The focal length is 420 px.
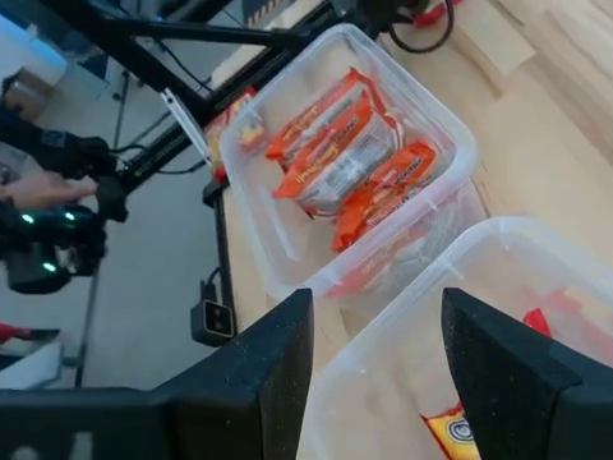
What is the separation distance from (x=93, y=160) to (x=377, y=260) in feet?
2.24

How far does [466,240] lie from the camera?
0.39m

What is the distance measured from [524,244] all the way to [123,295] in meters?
2.37

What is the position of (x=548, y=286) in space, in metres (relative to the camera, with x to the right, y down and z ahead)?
(0.203, 0.048, 0.331)

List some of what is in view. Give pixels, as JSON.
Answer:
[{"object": "clear bin", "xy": [551, 256]}]

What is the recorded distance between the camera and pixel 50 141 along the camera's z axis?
2.513 ft

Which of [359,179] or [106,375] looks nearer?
[359,179]

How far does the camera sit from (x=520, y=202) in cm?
37.7

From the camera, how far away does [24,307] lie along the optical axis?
3.04 m

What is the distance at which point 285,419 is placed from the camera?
0.07 metres

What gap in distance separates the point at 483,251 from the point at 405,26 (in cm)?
38.5

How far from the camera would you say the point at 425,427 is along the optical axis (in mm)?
341

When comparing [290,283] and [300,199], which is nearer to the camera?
[290,283]

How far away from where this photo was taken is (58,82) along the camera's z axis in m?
4.61

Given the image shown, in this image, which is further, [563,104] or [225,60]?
[225,60]

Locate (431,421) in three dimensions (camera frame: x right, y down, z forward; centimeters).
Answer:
(10.2, 15.6, 32.9)

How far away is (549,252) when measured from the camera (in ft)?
1.12

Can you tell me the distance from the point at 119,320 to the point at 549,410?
2.50 meters
